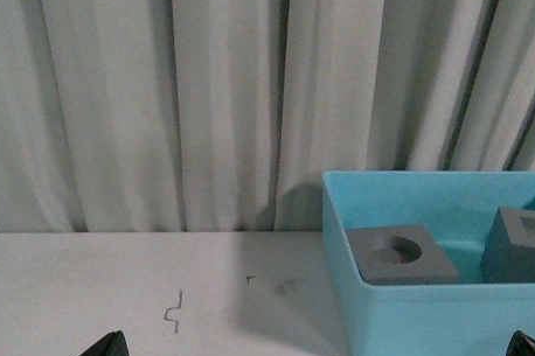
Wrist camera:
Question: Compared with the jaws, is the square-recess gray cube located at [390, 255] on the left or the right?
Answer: right

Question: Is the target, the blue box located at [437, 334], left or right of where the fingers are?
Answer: right

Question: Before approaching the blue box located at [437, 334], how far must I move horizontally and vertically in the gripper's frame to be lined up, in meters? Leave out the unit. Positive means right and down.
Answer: (0.143, 0.208)

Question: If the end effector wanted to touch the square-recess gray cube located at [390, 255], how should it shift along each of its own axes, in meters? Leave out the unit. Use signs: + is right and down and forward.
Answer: (0.120, 0.183, 0.328)

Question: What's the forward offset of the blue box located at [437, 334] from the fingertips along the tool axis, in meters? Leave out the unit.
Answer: 0.235

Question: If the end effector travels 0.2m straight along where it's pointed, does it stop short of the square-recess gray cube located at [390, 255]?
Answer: Yes

